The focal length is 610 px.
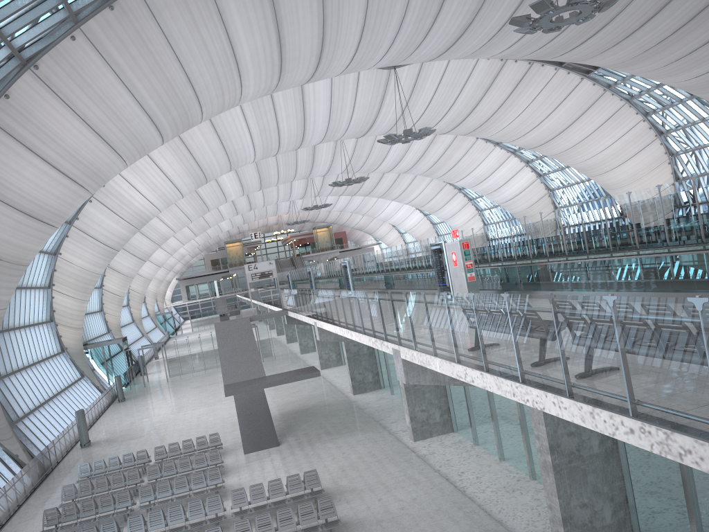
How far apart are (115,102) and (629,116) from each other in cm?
3979

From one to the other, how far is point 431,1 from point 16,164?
60.2 feet

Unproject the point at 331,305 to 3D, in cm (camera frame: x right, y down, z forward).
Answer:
(-69, 118, 1814)

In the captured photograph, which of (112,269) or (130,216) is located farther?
(112,269)

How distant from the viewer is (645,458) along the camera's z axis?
1212 cm

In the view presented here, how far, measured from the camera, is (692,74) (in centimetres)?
3579

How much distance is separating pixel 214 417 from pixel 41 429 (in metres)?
8.55

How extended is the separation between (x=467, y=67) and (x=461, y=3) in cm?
1603

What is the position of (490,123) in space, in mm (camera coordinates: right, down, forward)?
(11130, -11640, 50231)

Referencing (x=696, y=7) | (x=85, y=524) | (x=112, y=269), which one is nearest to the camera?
(x=85, y=524)

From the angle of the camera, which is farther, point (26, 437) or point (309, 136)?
point (309, 136)

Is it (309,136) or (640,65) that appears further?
(309,136)

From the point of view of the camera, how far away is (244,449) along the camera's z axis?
24.6 meters

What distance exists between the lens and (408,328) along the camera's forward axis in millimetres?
11057

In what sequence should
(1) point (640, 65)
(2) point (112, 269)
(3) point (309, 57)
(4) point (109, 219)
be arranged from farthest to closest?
(2) point (112, 269)
(4) point (109, 219)
(1) point (640, 65)
(3) point (309, 57)

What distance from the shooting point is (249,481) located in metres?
21.0

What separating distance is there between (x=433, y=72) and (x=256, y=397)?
2668cm

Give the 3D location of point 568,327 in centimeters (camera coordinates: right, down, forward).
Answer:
(207, 59, 594)

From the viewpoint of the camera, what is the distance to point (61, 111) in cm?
2262

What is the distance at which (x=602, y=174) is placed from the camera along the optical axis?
178 feet

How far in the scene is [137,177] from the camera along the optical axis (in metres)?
40.4

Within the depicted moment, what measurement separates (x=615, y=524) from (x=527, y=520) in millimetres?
2399

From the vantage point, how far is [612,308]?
523 cm
